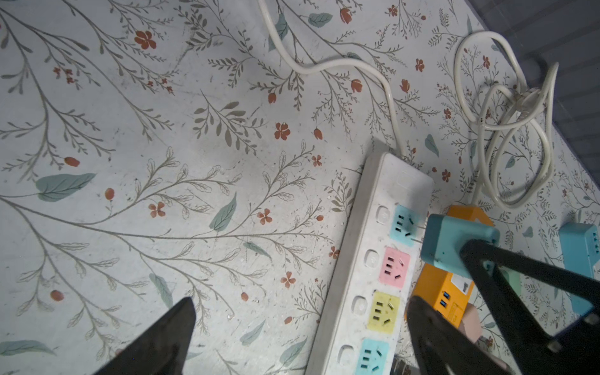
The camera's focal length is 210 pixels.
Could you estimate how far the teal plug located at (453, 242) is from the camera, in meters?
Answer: 0.174 meters.
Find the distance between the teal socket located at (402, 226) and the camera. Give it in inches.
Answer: 8.9 inches.
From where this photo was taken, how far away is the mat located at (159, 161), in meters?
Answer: 0.173 meters.
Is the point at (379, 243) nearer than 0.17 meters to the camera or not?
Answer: No.
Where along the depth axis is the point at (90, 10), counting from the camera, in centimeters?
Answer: 15.9 centimeters.
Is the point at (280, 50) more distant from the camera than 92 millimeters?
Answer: Yes.
